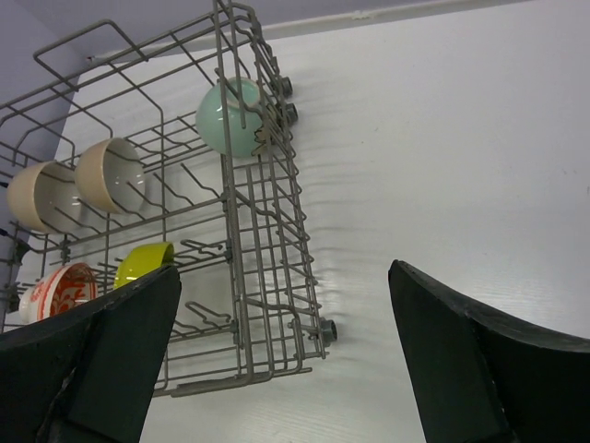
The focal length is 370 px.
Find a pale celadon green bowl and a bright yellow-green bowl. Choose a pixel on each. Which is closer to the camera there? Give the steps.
Pale celadon green bowl: pixel (246, 138), depth ≈ 48.3 cm
Bright yellow-green bowl: pixel (146, 257), depth ≈ 41.8 cm
Comparison: 41.8 < 48.3
Answer: bright yellow-green bowl
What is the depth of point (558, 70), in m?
0.462
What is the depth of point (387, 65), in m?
0.542
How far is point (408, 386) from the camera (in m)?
0.410
